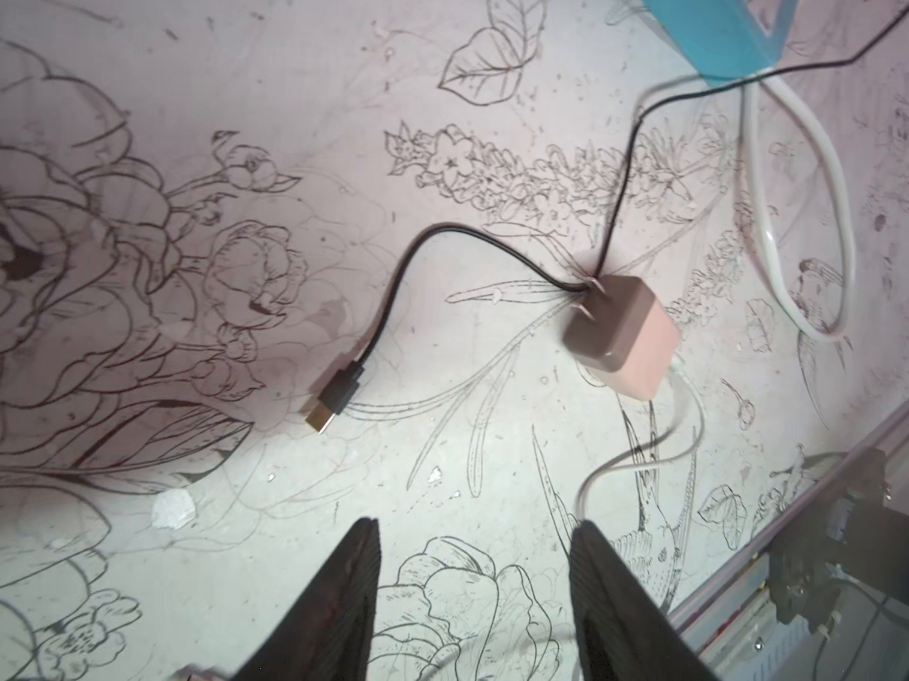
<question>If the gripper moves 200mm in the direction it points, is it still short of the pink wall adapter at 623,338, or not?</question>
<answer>nope</answer>
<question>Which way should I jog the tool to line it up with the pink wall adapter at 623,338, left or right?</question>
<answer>right</answer>
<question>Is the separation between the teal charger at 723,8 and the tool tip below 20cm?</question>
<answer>nope</answer>
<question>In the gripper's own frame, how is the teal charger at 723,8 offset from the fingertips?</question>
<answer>115mm to the right, 123mm up and 166mm forward</answer>
